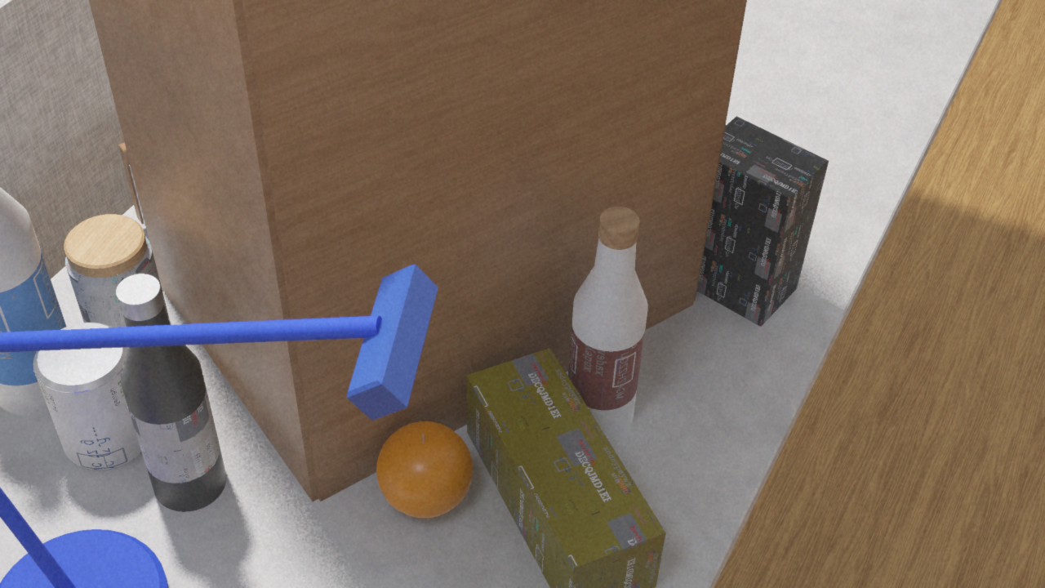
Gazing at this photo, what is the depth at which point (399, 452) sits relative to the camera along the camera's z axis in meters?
1.031

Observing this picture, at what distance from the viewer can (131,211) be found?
1.316 meters

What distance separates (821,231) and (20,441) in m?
0.783

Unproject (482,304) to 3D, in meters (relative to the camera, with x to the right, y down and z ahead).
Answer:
(-0.032, 0.008, 1.041)

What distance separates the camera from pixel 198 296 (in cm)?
112.1

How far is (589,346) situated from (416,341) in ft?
1.147

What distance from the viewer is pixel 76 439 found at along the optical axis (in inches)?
41.78

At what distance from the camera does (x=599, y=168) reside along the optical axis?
1.022 metres

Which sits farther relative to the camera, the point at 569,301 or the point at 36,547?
the point at 569,301

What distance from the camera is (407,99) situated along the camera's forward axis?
85.2cm

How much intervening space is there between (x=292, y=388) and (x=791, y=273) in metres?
0.498

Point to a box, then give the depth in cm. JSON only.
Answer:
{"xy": [759, 220], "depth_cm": 114.8}

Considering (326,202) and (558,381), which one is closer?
(326,202)

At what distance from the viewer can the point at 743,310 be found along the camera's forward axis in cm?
122.8

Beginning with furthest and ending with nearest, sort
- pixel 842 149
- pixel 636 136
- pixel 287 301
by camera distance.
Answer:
pixel 842 149 > pixel 636 136 > pixel 287 301

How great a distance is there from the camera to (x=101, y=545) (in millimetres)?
1023

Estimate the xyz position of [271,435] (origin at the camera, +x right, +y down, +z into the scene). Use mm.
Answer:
(-213, 120, 1105)

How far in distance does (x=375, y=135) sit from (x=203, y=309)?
0.345 m
